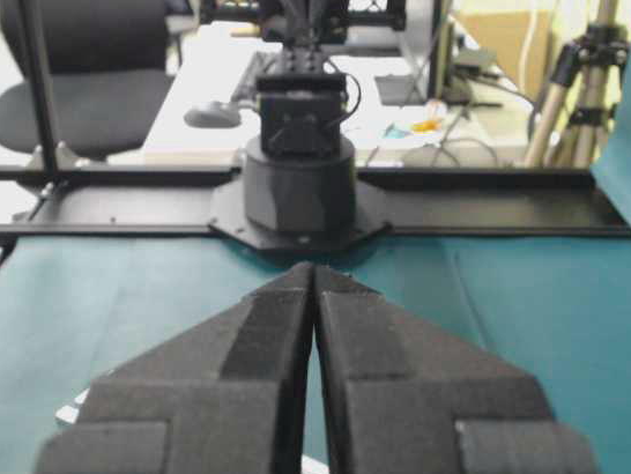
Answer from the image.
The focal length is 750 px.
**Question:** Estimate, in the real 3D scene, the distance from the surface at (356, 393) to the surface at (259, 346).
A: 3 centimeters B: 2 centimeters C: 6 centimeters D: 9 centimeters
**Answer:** B: 2 centimeters

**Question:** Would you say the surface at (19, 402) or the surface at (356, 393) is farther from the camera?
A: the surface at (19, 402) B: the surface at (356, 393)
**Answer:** A: the surface at (19, 402)

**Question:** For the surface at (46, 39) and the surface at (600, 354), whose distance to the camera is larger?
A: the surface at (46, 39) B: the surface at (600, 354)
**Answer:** A: the surface at (46, 39)

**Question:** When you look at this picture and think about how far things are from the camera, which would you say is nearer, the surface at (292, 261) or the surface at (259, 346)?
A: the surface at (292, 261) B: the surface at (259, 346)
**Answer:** B: the surface at (259, 346)

